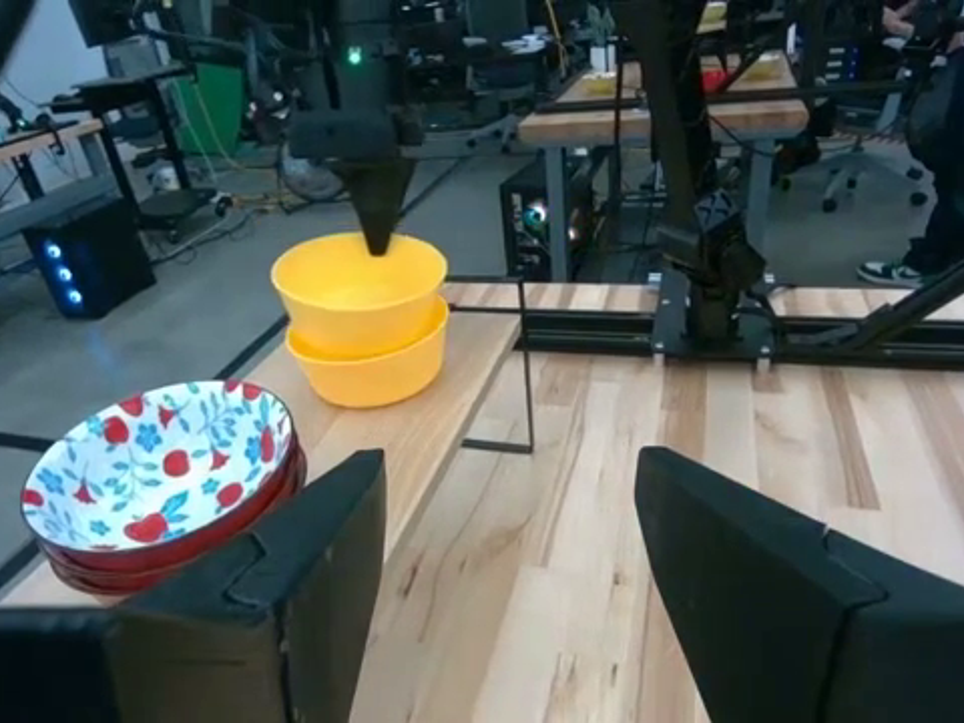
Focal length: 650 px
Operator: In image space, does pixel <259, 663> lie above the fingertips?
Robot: No.
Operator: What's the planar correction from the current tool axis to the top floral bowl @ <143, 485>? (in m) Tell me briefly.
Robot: You'd move 0.18 m to the left and 0.12 m down.
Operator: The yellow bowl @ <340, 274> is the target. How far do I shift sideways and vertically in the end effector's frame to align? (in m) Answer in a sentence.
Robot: It's 0.10 m to the left and 0.05 m down in the gripper's frame.
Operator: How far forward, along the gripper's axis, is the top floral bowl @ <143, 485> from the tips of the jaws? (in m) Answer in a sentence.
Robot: The fingertips would draw level with the top floral bowl @ <143, 485> after a forward move of 0.20 m.
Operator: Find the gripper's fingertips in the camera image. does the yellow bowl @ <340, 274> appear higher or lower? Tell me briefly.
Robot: The yellow bowl @ <340, 274> is higher in the camera image.
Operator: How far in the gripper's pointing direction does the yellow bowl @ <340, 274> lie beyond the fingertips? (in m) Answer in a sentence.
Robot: The fingertips would draw level with the yellow bowl @ <340, 274> after a forward move of 0.40 m.
